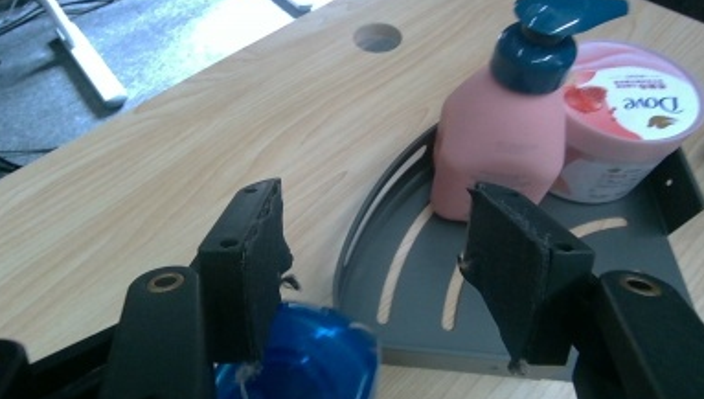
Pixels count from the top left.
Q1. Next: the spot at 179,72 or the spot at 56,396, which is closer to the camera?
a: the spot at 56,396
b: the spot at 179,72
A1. a

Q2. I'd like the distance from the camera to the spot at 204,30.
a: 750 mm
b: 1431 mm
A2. b

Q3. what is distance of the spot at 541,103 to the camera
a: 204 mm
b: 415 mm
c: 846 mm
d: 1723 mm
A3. a

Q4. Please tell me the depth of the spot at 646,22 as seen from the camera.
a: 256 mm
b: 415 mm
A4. b

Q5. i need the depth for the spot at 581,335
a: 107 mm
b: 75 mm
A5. b

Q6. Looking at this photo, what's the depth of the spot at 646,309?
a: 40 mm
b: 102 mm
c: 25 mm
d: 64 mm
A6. d

